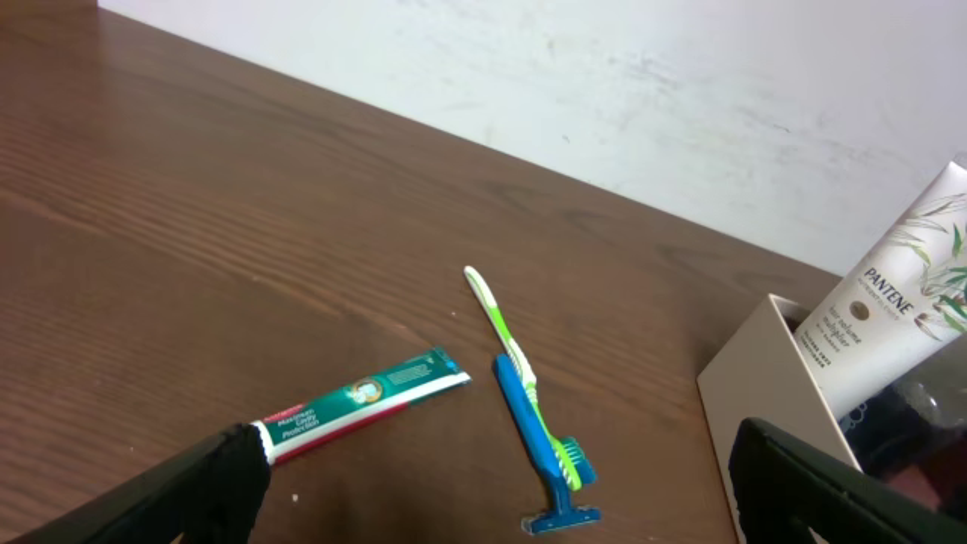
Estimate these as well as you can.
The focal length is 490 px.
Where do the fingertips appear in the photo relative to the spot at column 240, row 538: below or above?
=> Above.
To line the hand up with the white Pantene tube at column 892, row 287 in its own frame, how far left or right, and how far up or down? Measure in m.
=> Right: 0.210m, then down: 0.045m.
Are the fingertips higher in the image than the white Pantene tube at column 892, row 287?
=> No.
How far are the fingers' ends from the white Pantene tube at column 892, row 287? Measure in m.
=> Roughly 0.264m.
